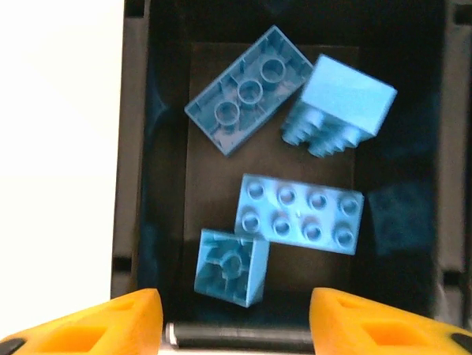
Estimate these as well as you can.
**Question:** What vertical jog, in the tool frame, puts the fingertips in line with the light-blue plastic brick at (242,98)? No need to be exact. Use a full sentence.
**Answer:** The gripper's vertical error to the light-blue plastic brick at (242,98), expressed in its own frame, is 0.04 m up.

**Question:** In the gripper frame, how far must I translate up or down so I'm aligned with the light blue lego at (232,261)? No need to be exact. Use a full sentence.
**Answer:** The up/down move of the end effector in its own frame that lines it up with the light blue lego at (232,261) is 0.03 m down.

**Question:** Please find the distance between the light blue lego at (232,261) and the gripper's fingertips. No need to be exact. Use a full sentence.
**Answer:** Distance from the claw tips to the light blue lego at (232,261) is estimated at 0.07 m.

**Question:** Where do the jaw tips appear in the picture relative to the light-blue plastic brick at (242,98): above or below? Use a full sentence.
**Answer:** The jaw tips appear below the light-blue plastic brick at (242,98) in the picture.

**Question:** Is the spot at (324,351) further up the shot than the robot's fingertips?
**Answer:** No.

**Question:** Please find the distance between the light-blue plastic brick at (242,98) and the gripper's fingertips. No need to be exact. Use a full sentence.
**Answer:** Distance from the claw tips to the light-blue plastic brick at (242,98) is estimated at 0.11 m.

